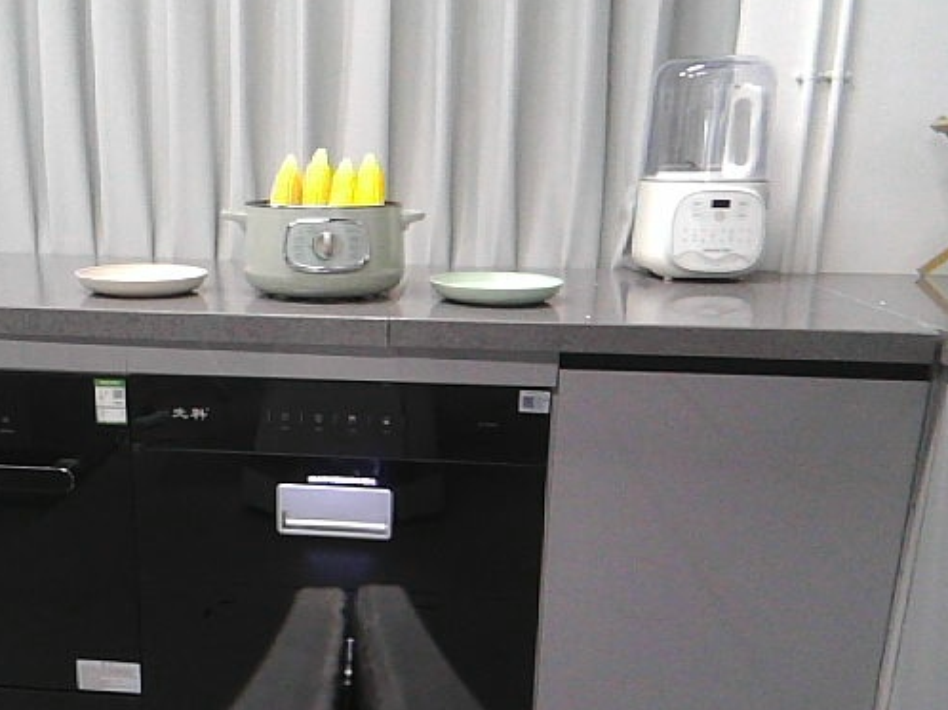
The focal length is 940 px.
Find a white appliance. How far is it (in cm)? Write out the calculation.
Location: (703, 189)
Endpoints: (696, 277), (709, 60)
Span in the image = sqrt((709 - 696)**2 + (277 - 60)**2) = 217 px
Actual span ~ 35.9 cm
Depth = focal length * actual span / span in the image = 940 * 35.9 / 217 = 155.5 cm
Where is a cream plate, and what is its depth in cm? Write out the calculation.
Location: (132, 280)
Endpoints: (79, 279), (202, 279)
Span in the image = 202 - 79 = 123 px
Actual span ~ 17.8 cm
Depth = focal length * actual span / span in the image = 940 * 17.8 / 123 = 136.0 cm
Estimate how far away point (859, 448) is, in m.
1.222
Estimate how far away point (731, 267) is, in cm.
158.3
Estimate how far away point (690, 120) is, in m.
1.635
